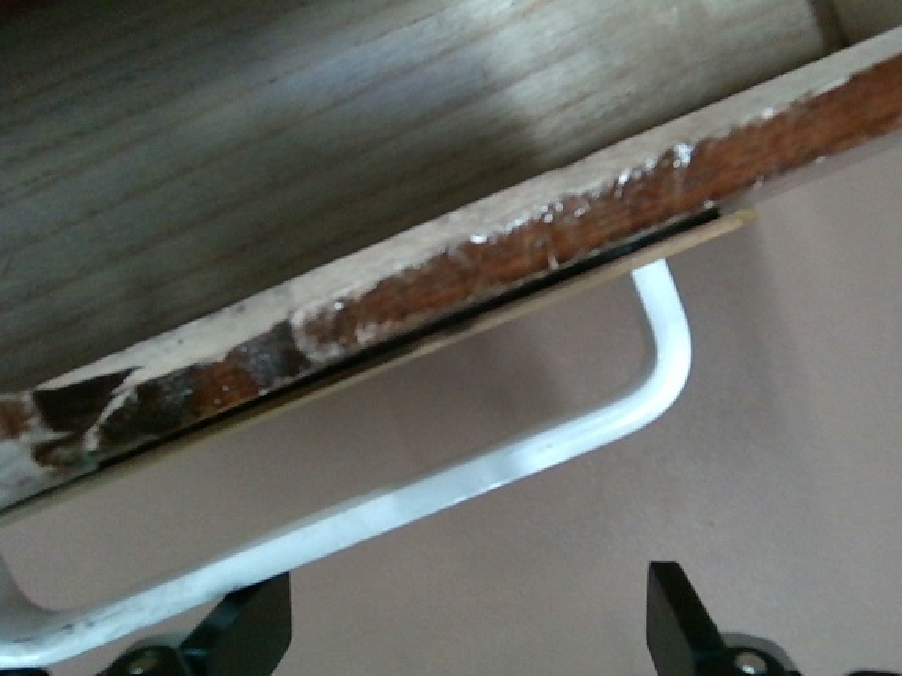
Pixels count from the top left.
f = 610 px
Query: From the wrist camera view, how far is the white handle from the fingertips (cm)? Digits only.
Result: 9.9
